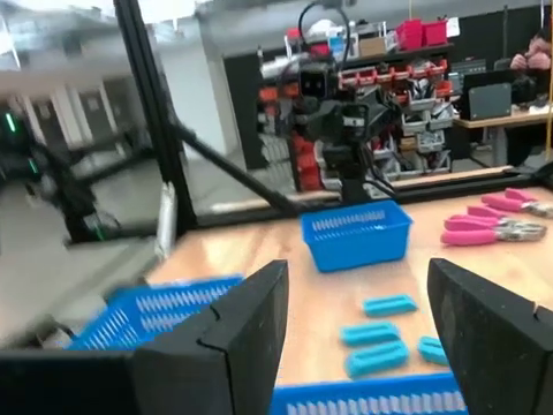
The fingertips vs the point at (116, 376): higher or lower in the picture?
In the picture, the fingertips appear higher than the point at (116, 376).
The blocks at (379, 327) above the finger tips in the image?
No.
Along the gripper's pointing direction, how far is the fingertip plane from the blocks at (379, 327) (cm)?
Approximately 21.3 cm.
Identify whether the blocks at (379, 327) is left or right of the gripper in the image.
Right, judging by the image.
